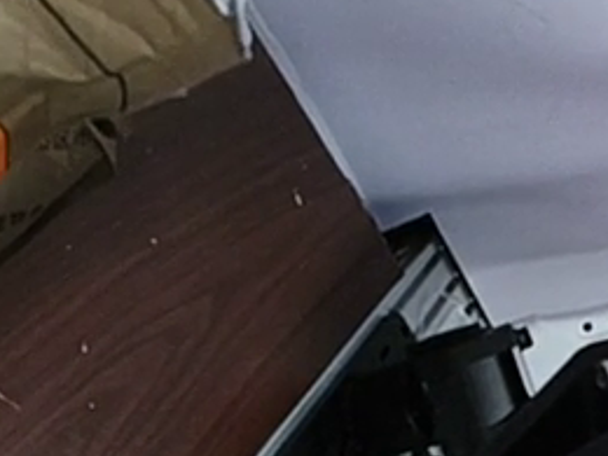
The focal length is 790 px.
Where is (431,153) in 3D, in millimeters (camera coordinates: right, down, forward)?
(110, -66, 682)

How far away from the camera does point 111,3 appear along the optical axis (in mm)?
127

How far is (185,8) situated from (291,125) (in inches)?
19.88

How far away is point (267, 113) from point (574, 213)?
0.884 ft

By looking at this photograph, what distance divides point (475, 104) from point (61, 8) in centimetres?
55.0

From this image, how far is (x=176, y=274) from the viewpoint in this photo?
490mm

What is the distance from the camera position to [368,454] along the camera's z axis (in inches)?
20.30

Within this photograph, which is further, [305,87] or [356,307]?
[305,87]

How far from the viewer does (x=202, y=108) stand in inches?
22.05

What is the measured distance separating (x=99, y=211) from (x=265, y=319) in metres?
0.14

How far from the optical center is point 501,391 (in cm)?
44.2

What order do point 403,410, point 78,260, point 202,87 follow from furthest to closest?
point 202,87 > point 403,410 > point 78,260

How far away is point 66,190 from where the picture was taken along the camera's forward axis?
24.1cm

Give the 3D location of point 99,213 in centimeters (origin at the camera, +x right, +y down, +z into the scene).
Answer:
(-12.2, -1.1, 46.3)

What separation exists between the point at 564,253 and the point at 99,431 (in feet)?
1.43

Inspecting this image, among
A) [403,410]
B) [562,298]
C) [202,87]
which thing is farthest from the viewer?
[562,298]

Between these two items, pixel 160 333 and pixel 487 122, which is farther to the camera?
pixel 487 122

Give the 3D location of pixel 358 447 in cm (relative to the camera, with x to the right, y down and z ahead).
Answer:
(3.6, 14.8, 51.7)

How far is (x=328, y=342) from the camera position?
0.57 metres

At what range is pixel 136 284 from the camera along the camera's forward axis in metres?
0.46

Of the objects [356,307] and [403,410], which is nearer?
[403,410]

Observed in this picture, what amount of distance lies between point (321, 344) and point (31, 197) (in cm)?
35.8

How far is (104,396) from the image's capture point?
0.42 m
